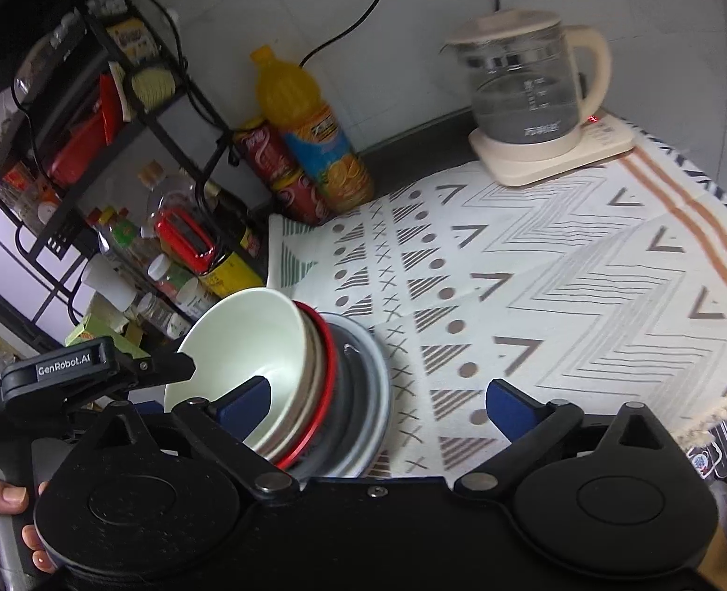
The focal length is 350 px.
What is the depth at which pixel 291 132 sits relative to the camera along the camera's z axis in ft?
1.363

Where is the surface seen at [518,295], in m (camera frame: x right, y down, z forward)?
(0.146, 0.000, 0.307)

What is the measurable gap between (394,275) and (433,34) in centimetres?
35.9

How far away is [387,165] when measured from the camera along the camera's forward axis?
1.724 feet

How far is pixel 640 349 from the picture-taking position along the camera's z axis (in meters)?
0.220

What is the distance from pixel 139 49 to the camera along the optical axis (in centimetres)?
29.7

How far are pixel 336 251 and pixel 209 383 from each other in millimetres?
253

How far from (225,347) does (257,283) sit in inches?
6.56

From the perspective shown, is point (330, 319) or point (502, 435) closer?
point (502, 435)

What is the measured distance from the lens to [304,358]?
0.718 ft

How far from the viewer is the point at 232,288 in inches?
17.37

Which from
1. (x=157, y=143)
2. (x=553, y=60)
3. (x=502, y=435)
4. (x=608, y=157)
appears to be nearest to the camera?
(x=502, y=435)

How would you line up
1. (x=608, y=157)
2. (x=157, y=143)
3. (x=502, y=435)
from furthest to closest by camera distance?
(x=157, y=143)
(x=608, y=157)
(x=502, y=435)

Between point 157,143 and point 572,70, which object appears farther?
point 157,143

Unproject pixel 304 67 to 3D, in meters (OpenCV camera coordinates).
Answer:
(-0.088, -0.327, 0.421)

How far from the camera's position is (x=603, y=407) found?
8.44 inches

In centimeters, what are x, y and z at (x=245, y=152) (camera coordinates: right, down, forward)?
(-17.1, -20.5, 45.6)

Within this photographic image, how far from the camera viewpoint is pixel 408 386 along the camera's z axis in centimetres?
30.8

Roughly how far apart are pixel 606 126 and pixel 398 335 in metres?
0.398

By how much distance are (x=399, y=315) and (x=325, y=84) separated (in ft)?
1.164

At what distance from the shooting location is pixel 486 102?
0.342 metres

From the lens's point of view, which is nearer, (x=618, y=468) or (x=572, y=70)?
(x=618, y=468)

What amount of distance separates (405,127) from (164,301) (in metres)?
0.483
